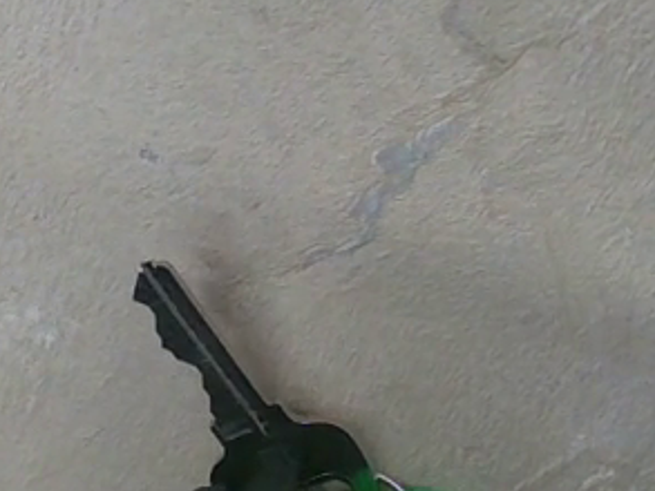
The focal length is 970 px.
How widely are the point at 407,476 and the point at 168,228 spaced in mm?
53

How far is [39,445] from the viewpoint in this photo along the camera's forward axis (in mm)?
154

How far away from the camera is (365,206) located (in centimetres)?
14.2

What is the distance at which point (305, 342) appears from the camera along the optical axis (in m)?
0.147

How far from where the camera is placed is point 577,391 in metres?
0.146

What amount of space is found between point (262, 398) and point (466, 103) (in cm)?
5.3

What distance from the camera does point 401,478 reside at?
0.151 meters

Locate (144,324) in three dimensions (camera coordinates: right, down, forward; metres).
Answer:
(-0.028, 0.012, 0.148)

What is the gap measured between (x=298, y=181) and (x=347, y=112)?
1.2cm

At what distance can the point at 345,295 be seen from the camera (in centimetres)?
14.5

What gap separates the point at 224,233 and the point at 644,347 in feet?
0.210

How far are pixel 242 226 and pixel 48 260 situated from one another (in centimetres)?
3.1

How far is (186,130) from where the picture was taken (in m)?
0.141

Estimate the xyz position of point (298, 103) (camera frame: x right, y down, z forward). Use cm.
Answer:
(-0.4, -2.0, 14.0)

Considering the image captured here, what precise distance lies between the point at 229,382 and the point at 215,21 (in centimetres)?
5.2

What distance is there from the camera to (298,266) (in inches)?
5.70

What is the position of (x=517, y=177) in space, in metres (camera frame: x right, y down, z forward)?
(0.027, -0.009, 0.140)

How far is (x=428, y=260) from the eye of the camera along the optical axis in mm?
143
